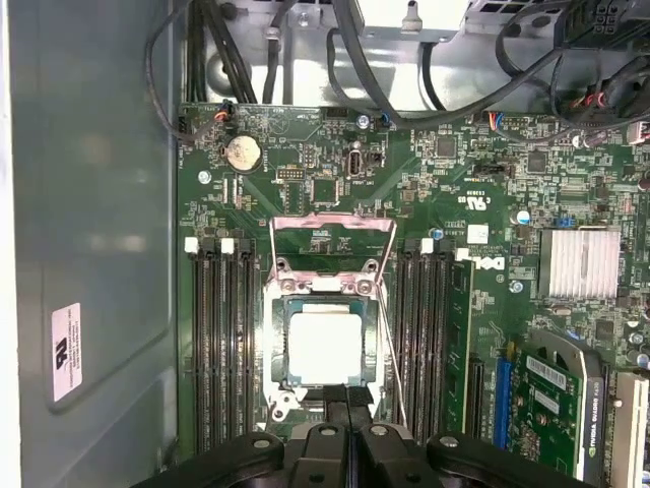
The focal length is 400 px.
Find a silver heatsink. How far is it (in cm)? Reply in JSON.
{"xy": [579, 268], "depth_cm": 24.9}
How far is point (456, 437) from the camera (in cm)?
10.9
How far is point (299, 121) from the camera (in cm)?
24.5
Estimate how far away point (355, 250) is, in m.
0.252
